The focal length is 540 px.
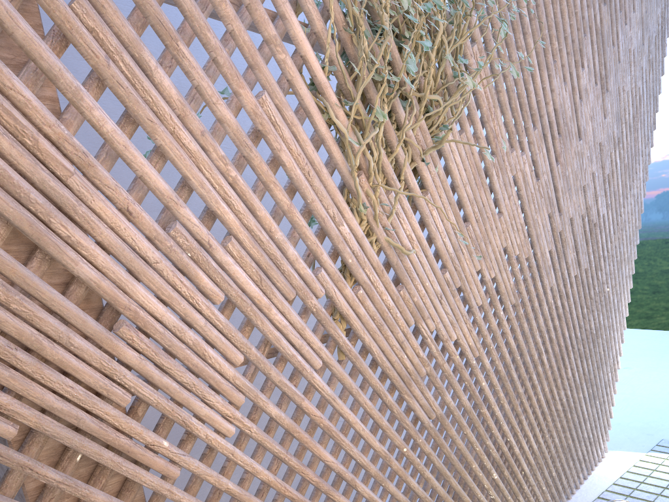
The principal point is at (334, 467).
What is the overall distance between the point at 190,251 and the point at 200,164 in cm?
18

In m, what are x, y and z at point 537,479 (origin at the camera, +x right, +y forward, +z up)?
(1.31, 3.47, -0.08)

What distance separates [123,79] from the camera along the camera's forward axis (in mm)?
957

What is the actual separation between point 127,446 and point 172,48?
0.77 metres

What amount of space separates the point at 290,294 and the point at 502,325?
4.82 ft

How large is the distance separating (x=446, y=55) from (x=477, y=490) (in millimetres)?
1744

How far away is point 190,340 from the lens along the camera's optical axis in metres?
1.18

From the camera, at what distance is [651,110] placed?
3.81m

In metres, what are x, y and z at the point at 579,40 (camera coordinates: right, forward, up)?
(1.17, 2.57, 2.04)

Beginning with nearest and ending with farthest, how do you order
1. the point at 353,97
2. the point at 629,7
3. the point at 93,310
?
the point at 93,310, the point at 353,97, the point at 629,7

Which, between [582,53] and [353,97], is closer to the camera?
[353,97]

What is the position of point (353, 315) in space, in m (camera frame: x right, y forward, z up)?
(0.06, 1.61, 0.45)

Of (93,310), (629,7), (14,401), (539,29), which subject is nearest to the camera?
(14,401)

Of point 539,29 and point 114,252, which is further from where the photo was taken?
point 539,29

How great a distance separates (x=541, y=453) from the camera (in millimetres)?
3592

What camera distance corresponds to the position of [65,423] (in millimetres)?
1089

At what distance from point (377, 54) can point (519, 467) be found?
2.37m

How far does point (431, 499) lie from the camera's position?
228 cm

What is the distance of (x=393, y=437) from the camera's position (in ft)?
6.35

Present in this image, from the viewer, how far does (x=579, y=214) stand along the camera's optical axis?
9.97ft

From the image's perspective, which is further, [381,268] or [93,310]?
[381,268]

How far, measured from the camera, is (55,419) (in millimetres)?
1043

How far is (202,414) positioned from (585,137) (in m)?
2.83
